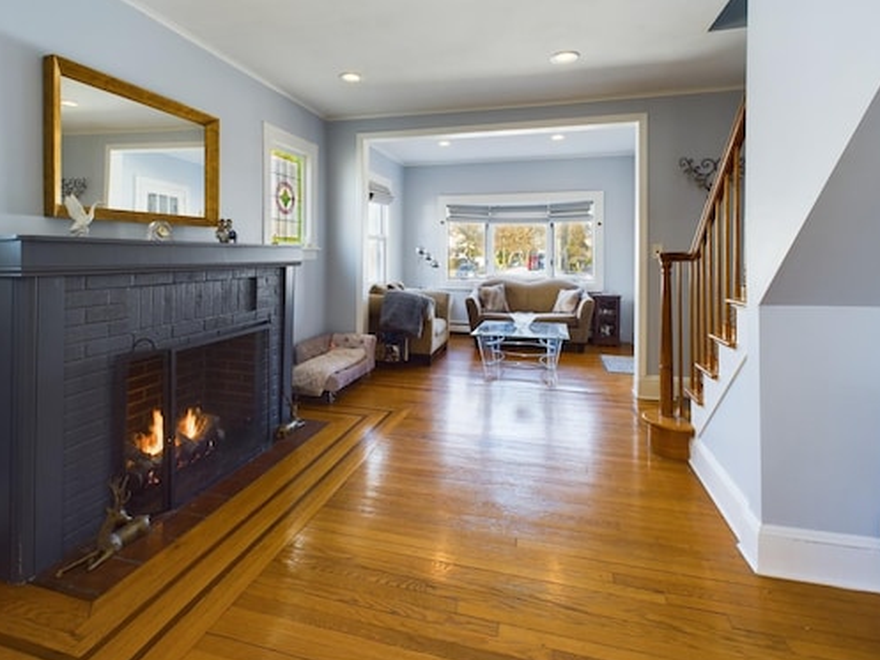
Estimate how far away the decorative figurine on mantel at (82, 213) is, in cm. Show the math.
Edges: (81, 201), (70, 232)
Actual span ≈ 13.9 cm
Apparent span = √((81 - 70)² + (232 - 201)²) = 33 px
Focal length ≈ 530 px
Distance from the camera = focal length × actual span / apparent span = 530 × 13.9 / 33 = 223.2 cm
